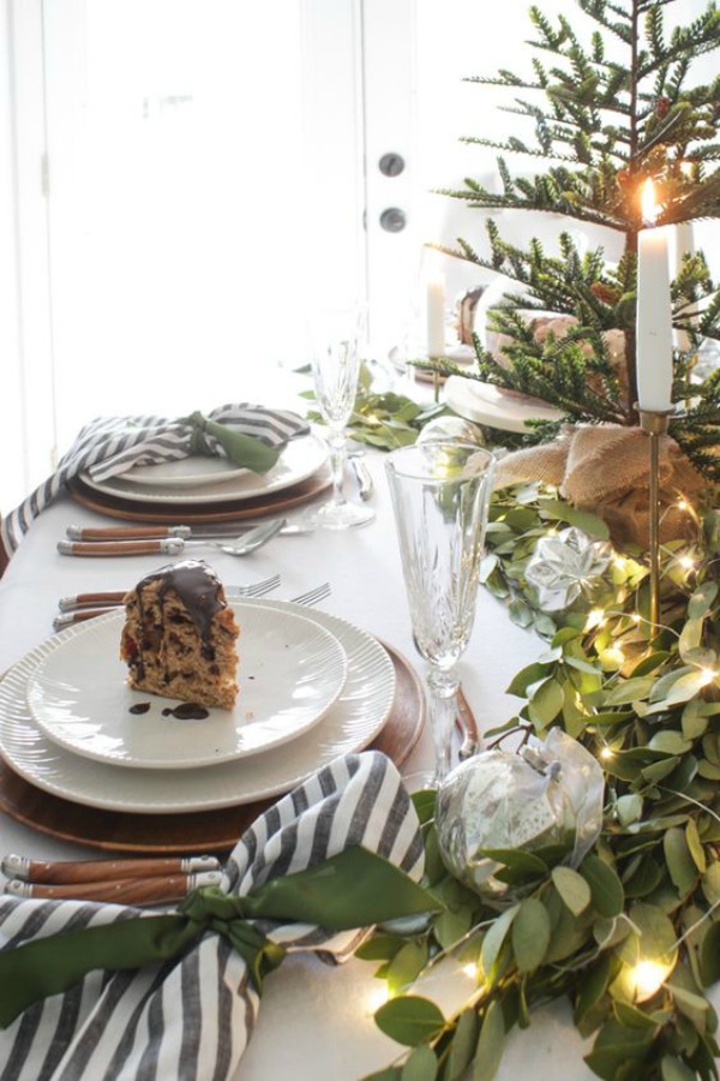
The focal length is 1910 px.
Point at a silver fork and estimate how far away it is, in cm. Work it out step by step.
Pixel: (115, 601)
Endpoints: (53, 620), (279, 584)
Size in the image = sqrt((279 - 53)**2 + (620 - 584)**2) = 229 px
Physical size ~ 19.9 cm
Depth = focal length * physical size / size in the image = 1910 * 19.9 / 229 = 166.0 cm
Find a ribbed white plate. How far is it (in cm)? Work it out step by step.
Pixel: (162, 736)
Endpoints: (30, 710), (345, 676)
Size in the image = sqrt((345 - 30)**2 + (710 - 676)**2) = 317 px
Physical size ~ 24.3 cm
Depth = focal length * physical size / size in the image = 1910 * 24.3 / 317 = 146.4 cm
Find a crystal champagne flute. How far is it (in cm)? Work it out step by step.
Pixel: (441, 562)
Endpoints: (441, 440), (441, 781)
Size in the image = 781 - 440 = 341 px
Physical size ~ 24.2 cm
Depth = focal length * physical size / size in the image = 1910 * 24.2 / 341 = 135.5 cm
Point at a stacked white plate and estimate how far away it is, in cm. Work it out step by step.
Pixel: (213, 478)
Endpoints: (85, 485), (323, 464)
Size in the image = sqrt((323 - 85)**2 + (485 - 464)**2) = 239 px
Physical size ~ 24.1 cm
Depth = focal length * physical size / size in the image = 1910 * 24.1 / 239 = 192.6 cm
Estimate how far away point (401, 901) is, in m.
1.206
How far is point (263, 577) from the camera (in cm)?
175.0
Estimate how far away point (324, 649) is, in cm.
151.8
